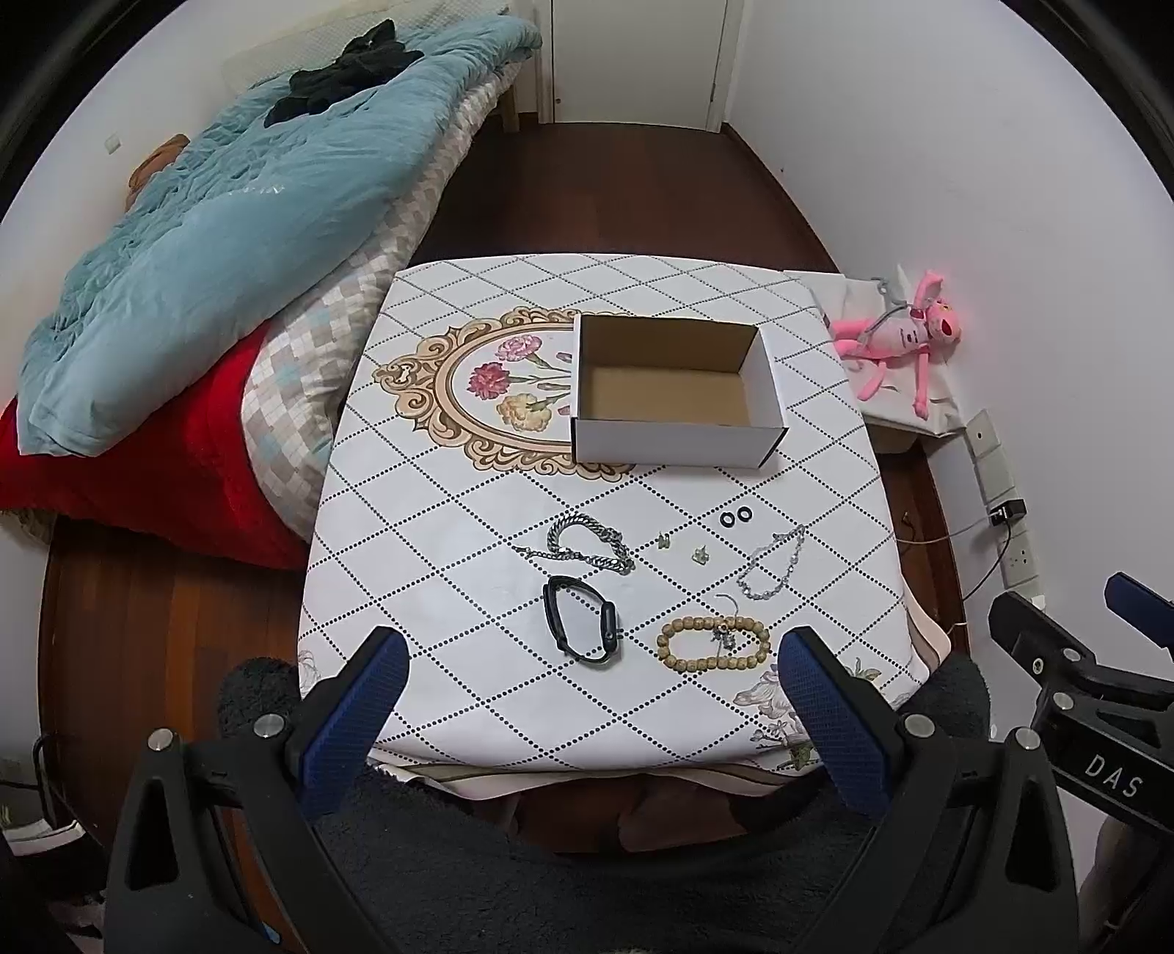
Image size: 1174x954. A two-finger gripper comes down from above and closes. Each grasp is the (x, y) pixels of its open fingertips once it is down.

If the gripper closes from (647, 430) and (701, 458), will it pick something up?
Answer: No

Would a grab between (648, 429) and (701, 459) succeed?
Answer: No

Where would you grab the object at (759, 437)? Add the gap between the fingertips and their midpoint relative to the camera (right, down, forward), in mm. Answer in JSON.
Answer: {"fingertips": [[671, 418], [678, 472]], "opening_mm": 51, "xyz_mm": [70, -44, 365]}

